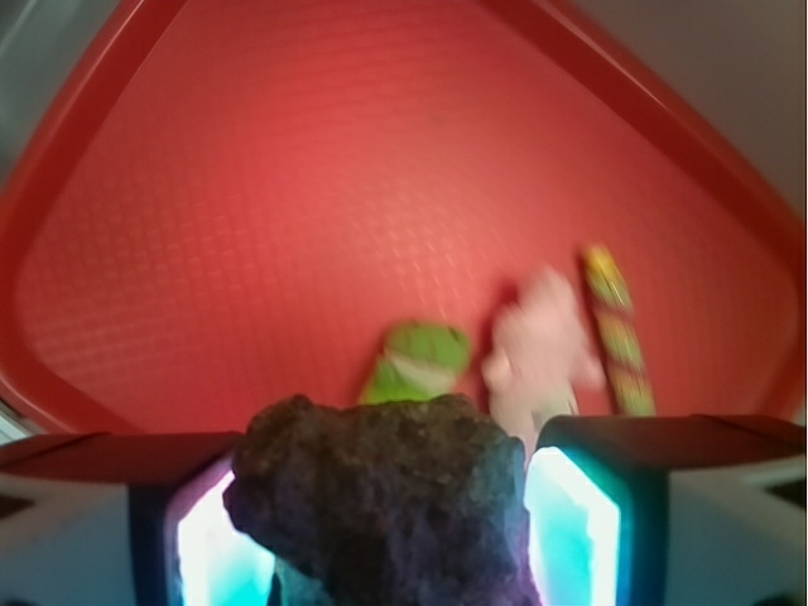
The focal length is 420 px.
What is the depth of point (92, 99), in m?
0.18
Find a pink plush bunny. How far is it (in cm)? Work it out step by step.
Position in the image: (539, 356)
Edges: (495, 322), (575, 400)
Apparent size = √((575 − 495)² + (400 − 322)²) = 112 px
Actual size ≈ 5.3 cm
Distance = focal length × actual size ÷ apparent size = 420 × 5.3 ÷ 112 = 19.9 cm
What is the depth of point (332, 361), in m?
0.20
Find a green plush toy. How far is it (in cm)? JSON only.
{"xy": [424, 360], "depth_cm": 18.9}
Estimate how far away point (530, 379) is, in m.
0.19
